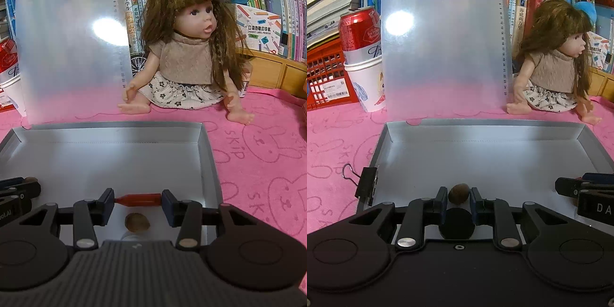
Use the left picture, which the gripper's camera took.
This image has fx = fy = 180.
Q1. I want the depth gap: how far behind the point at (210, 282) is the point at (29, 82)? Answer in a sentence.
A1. How much farther the point at (29, 82) is than the point at (210, 282) from the camera: 223 millimeters.

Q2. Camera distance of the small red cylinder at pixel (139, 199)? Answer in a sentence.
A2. Seen from the camera, the small red cylinder at pixel (139, 199) lies at a depth of 166 millimeters.

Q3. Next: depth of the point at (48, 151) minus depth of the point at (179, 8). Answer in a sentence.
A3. In this image, the point at (48, 151) is behind the point at (179, 8) by roughly 57 millimeters.

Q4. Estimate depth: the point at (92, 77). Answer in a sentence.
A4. The camera sees the point at (92, 77) at a depth of 280 millimeters.

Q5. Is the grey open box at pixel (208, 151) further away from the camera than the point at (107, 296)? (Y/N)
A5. Y

